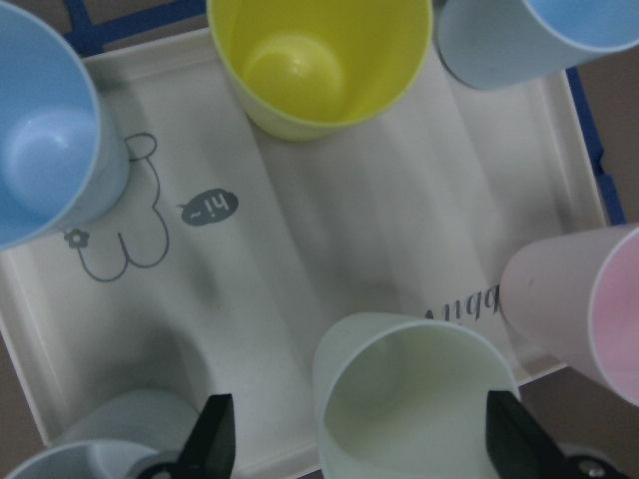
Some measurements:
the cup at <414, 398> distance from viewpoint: 234mm
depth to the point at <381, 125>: 243mm
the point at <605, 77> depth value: 265mm
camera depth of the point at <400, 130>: 245mm
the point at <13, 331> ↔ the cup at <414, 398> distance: 192mm
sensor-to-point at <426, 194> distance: 249mm
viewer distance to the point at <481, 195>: 253mm
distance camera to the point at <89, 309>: 225mm
